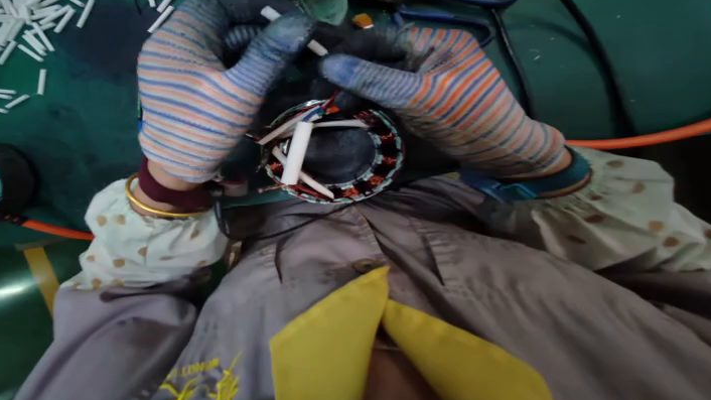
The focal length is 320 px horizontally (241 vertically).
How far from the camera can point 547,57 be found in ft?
0.96

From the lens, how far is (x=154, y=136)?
0.482 ft

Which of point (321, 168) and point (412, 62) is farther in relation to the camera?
point (321, 168)

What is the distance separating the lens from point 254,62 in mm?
141

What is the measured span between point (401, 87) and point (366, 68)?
24 mm

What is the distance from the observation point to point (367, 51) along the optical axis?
174 mm

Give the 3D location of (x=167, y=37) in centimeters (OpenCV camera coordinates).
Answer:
(-8.5, -9.9, 11.9)

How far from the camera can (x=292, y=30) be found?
0.13 m

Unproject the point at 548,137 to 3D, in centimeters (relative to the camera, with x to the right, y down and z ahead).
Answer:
(10.9, -5.1, 21.6)

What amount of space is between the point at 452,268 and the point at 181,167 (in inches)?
7.45

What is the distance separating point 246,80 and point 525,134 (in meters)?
0.16

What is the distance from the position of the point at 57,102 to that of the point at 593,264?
0.54 meters

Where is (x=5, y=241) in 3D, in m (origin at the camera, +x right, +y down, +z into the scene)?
(-0.466, 0.083, 0.350)

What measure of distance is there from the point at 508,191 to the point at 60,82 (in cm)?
45.9

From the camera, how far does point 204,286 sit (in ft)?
1.00

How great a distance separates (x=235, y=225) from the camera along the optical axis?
483 mm

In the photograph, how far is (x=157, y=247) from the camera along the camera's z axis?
0.21 meters

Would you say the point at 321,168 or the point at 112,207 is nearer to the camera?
the point at 112,207

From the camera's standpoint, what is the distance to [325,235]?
270 millimetres

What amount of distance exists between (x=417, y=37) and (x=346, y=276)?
19.3 cm
